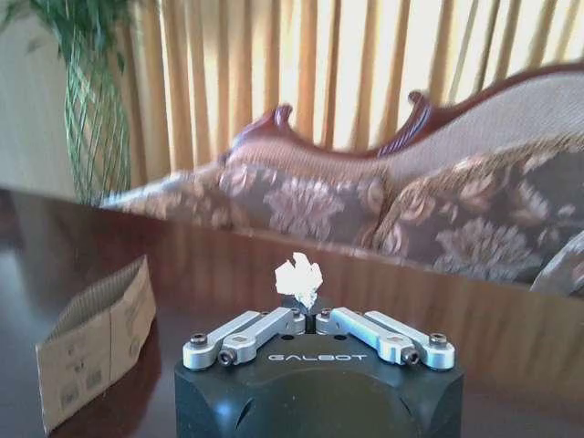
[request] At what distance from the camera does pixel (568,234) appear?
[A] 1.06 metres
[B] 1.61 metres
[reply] [A]
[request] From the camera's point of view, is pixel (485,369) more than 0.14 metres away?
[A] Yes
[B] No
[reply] [A]
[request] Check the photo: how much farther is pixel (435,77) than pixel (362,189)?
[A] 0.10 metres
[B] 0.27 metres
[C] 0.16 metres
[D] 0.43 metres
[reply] [D]
